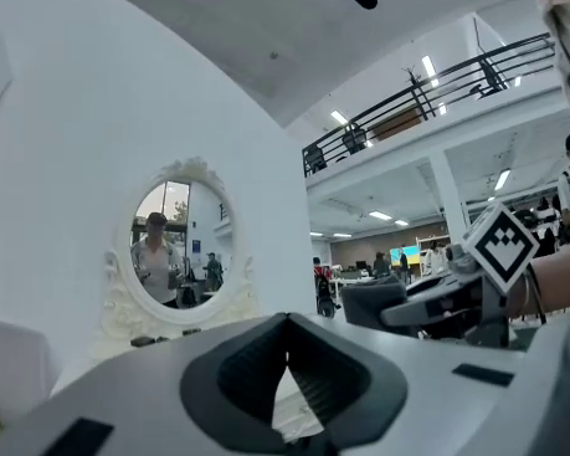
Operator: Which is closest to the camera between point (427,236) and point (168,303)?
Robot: point (168,303)
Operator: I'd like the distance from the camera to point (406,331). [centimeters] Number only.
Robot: 18.1
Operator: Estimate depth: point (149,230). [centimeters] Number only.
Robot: 64.7
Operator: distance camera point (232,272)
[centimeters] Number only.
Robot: 83.8
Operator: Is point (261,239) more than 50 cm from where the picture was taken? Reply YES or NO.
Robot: YES
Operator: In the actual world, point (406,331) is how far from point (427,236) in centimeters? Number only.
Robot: 680.9
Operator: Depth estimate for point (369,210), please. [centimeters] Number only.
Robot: 452.9
